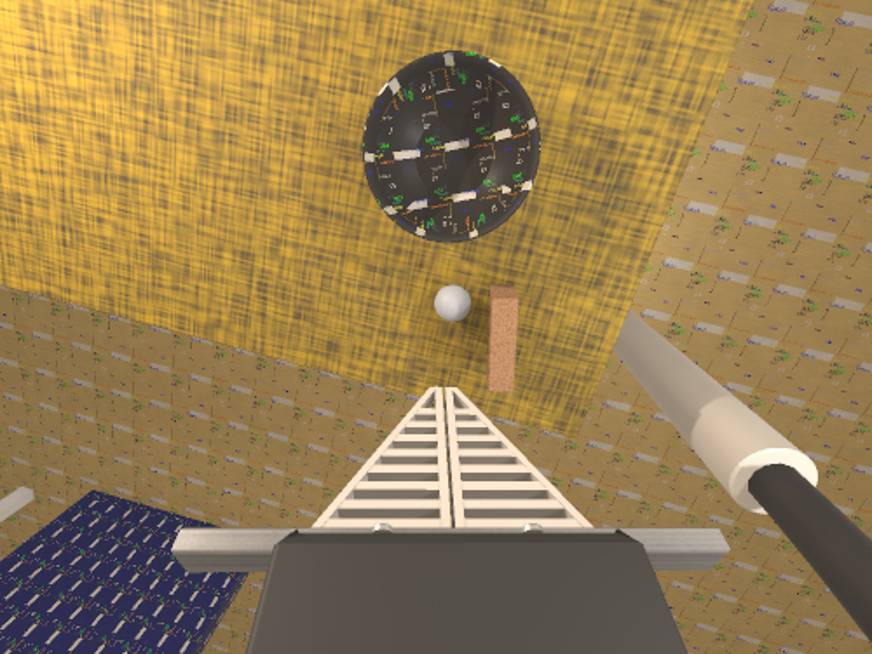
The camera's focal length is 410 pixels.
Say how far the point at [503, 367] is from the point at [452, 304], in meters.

0.082 m

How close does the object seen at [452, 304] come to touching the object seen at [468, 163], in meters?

0.058 m

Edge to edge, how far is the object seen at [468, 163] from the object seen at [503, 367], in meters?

0.059 m

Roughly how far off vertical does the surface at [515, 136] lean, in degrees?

40°

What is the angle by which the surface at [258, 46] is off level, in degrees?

0°

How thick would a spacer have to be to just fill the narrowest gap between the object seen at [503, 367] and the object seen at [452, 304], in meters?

0.021 m

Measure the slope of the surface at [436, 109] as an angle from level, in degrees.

38°

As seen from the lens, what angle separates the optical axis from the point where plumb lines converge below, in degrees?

20°

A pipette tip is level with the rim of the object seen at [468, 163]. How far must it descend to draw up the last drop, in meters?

0.059 m

